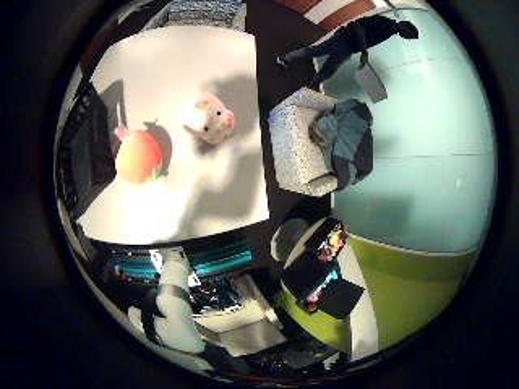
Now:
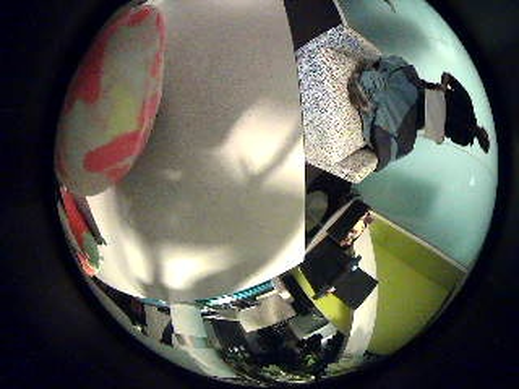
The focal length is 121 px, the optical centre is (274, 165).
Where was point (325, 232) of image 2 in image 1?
[302, 246]
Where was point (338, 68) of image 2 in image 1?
[300, 119]
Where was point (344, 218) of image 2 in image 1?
[320, 233]
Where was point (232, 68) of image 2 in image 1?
[242, 128]
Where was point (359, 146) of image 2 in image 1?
[323, 172]
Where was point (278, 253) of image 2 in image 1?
[252, 198]
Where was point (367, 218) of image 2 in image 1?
[342, 233]
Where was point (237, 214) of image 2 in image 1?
[239, 168]
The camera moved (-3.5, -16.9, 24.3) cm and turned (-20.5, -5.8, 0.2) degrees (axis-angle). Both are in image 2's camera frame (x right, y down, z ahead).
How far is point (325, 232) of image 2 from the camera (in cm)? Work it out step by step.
Match in image 1: (302, 246)
Lens distortion: too large to triangulate
Depth ≈ 78.8 cm
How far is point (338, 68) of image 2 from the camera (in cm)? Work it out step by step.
Match in image 1: (300, 119)
Lens distortion: too large to triangulate
Depth ≈ 48.1 cm
